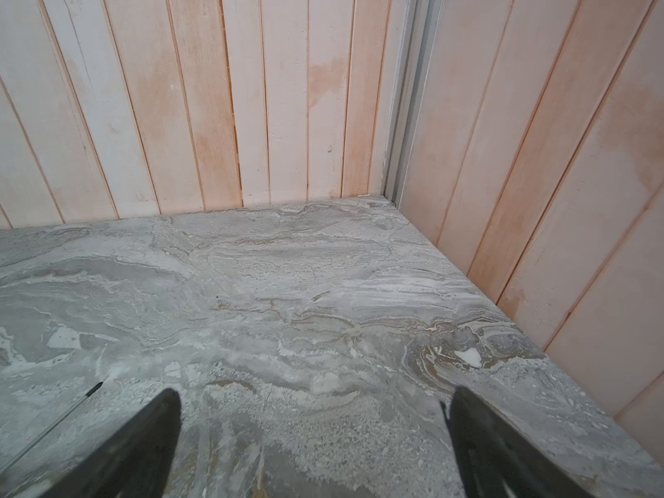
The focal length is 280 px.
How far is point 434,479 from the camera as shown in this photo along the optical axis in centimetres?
17.8

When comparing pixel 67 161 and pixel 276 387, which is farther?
pixel 67 161

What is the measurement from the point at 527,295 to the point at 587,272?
6.6 centimetres

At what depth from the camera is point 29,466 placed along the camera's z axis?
0.536 ft

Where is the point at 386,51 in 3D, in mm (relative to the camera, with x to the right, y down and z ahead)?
(84, -290, 438)

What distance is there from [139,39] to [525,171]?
0.495 m

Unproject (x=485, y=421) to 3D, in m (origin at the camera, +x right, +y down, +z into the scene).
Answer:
(0.043, 0.045, 0.082)

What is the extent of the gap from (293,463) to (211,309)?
6.01 inches

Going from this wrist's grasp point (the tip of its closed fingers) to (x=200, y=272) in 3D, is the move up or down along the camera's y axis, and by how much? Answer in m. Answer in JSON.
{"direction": "up", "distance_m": 0.024}

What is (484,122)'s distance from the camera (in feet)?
1.172

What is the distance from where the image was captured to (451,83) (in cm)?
39.5

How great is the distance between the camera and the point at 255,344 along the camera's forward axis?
0.244 meters

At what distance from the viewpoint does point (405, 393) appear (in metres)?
0.220

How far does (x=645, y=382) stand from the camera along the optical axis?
9.68 inches

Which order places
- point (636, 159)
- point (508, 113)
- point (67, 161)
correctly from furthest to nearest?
point (67, 161) > point (508, 113) > point (636, 159)

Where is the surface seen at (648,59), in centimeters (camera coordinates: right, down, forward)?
(23.8, -13.4, 22.3)

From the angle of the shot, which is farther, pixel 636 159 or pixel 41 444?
pixel 636 159

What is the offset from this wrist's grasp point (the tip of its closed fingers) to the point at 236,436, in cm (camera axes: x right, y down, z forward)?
(-5.8, 7.0, 9.2)

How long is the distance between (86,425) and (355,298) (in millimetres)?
232

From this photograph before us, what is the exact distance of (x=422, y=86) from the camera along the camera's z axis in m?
0.441

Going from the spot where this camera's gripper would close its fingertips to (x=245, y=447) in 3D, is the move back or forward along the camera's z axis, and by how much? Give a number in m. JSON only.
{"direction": "forward", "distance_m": 0.087}

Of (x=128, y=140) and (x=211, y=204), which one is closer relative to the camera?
(x=128, y=140)

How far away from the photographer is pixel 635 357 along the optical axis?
0.250 m

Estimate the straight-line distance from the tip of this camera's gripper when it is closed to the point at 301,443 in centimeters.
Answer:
11.8

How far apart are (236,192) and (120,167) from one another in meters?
0.172

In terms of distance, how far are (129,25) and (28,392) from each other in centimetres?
39.4

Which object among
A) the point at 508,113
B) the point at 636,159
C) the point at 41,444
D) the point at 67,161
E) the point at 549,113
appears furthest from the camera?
the point at 67,161
